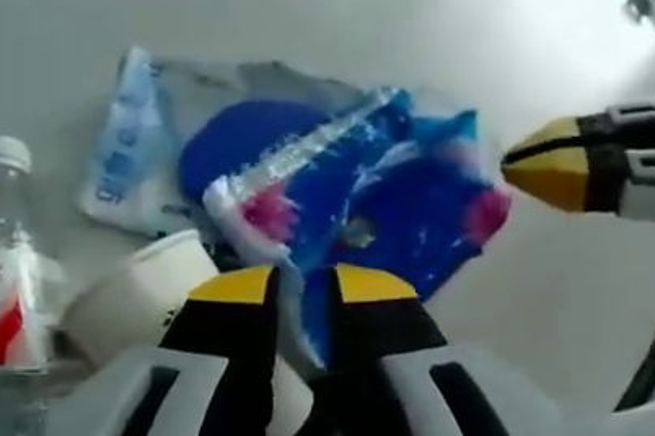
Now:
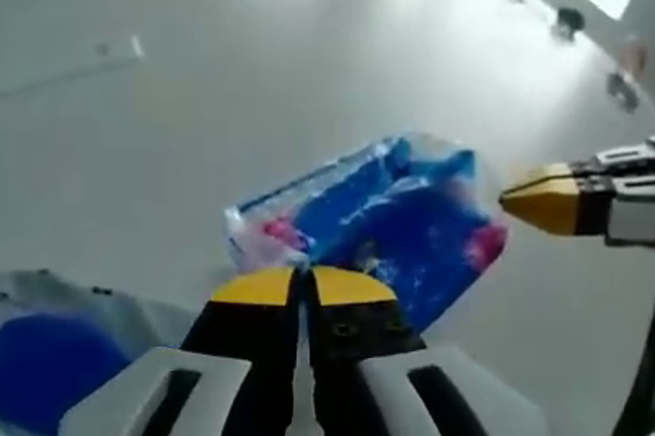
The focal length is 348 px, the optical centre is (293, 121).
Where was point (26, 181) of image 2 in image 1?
[226, 7]
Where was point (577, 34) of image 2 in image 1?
[644, 19]
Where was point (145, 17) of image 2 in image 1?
out of view
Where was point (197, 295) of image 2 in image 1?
hidden
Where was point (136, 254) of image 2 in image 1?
[344, 66]
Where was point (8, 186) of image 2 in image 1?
[206, 9]
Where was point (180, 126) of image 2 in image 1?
out of view
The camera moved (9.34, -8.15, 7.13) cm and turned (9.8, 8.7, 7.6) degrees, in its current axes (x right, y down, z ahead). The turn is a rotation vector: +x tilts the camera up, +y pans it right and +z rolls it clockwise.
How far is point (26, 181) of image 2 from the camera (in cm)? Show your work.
In image 1: (226, 7)
Lens distortion: too large to triangulate
Depth ≈ 19.9 cm
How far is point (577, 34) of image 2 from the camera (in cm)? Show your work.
In image 1: (644, 19)
Lens distortion: too large to triangulate
Depth ≈ 96.1 cm
